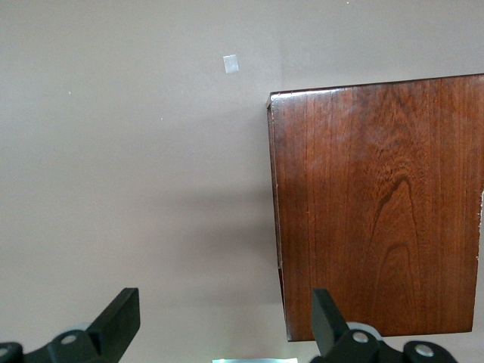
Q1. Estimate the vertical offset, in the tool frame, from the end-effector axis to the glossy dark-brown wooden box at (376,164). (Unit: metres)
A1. 0.070 m up

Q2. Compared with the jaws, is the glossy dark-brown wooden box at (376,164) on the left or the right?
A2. Right

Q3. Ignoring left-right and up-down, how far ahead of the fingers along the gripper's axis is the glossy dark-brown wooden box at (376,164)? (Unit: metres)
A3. 0.200 m

